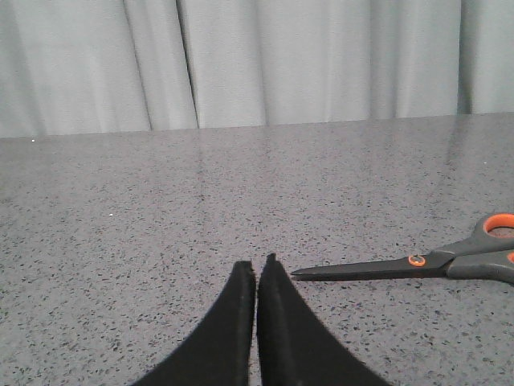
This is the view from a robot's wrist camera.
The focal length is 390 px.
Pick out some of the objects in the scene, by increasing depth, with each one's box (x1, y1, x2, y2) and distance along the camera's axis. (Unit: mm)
black and orange scissors: [292, 213, 514, 284]; 264 mm
white curtain: [0, 0, 514, 137]; 573 mm

